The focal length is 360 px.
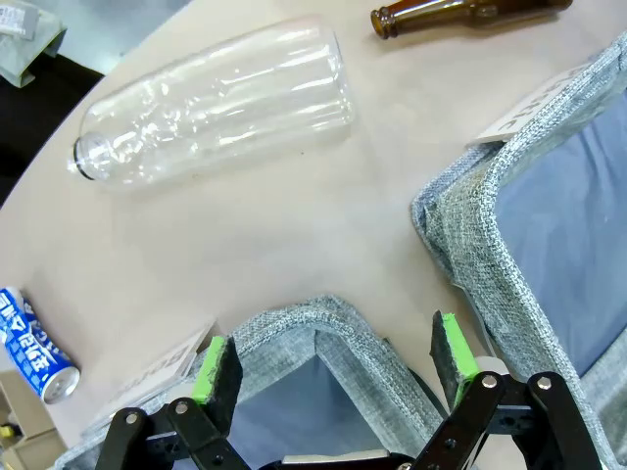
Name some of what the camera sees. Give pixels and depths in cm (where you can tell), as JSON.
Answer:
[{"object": "crushed blue-and-white can", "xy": [28, 344], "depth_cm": 25.0}, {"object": "large clear plastic bottle", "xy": [217, 104]}]

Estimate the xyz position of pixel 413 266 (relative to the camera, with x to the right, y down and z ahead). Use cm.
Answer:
(7.0, 1.8, 24.2)

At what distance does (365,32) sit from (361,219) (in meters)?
0.162

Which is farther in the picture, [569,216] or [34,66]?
[34,66]

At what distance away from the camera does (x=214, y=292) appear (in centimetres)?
26.5

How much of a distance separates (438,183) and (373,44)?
0.425 ft

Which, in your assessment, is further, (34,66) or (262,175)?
(34,66)

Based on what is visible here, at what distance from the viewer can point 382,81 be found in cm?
25.8

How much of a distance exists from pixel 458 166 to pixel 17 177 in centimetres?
61.6

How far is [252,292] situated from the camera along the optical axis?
0.260 m

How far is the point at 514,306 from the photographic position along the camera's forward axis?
0.431 feet

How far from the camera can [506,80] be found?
0.790ft

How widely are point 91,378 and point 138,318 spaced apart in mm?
93

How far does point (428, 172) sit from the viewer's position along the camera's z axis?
246mm

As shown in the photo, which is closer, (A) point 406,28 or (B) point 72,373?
(A) point 406,28

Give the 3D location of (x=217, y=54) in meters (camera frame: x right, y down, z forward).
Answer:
(-0.062, -0.120, 0.202)

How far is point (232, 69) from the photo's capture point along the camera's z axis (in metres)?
0.202

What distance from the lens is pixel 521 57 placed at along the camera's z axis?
0.240 meters
